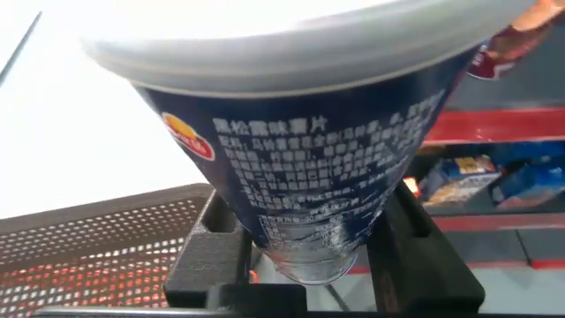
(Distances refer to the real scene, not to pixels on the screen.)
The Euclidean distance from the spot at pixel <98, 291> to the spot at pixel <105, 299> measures 0.6 inches.
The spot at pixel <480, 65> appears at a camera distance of 13.4 inches.
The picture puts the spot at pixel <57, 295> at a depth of 14.0 inches.
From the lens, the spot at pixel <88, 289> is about 14.1 inches away.
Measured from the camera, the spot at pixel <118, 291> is 14.1 inches away.
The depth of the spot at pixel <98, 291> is 14.1 inches.
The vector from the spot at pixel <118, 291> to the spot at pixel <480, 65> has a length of 20.5 inches.
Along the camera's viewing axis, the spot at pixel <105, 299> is 14.0 inches out.
